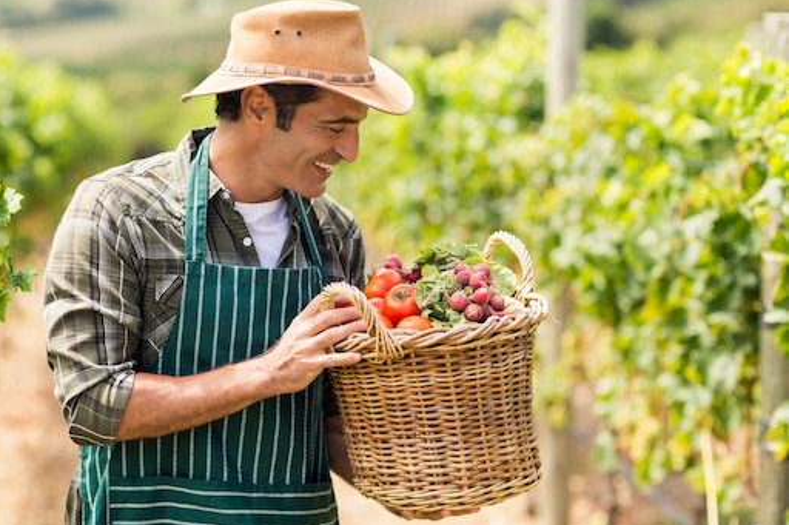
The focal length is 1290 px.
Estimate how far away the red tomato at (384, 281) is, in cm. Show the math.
Edges: (365, 296), (398, 272)
Physical span ≈ 7.3 cm
Span in the image = sqrt((398 - 365)^2 + (296 - 272)^2) = 41 px
Depth = focal length * physical span / span in the image = 1290 * 7.3 / 41 = 229.7 cm
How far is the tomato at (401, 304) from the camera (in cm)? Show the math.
Edges: (398, 284), (398, 323)
Physical span ≈ 6.9 cm
Span in the image = 323 - 284 = 39 px
Depth = focal length * physical span / span in the image = 1290 * 6.9 / 39 = 228.2 cm
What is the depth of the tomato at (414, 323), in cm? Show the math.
Edges: (396, 325), (433, 325)
Physical span ≈ 6.2 cm
Span in the image = 433 - 396 = 37 px
Depth = focal length * physical span / span in the image = 1290 * 6.2 / 37 = 216.2 cm
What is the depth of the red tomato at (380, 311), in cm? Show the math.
Edges: (373, 297), (394, 328)
Physical span ≈ 6.5 cm
Span in the image = sqrt((394 - 373)^2 + (328 - 297)^2) = 37 px
Depth = focal length * physical span / span in the image = 1290 * 6.5 / 37 = 226.6 cm
